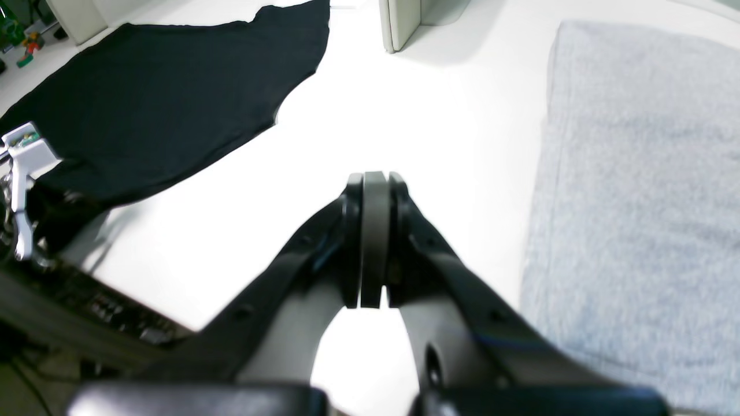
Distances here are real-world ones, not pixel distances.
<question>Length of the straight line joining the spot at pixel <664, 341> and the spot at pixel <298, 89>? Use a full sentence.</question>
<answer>A straight line from the spot at pixel <664, 341> to the spot at pixel <298, 89> would be 46.6 cm long.</answer>
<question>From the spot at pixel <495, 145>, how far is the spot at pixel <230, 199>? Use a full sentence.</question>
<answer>The distance from the spot at pixel <495, 145> to the spot at pixel <230, 199> is 28.7 cm.</answer>
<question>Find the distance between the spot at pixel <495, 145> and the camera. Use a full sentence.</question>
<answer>The distance from the camera to the spot at pixel <495, 145> is 32.4 cm.</answer>
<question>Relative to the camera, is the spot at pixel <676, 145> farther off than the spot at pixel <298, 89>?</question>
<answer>no</answer>
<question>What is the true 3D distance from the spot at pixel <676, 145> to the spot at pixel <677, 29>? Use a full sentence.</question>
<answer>As the crow flies, the spot at pixel <676, 145> to the spot at pixel <677, 29> is 21.0 cm.</answer>
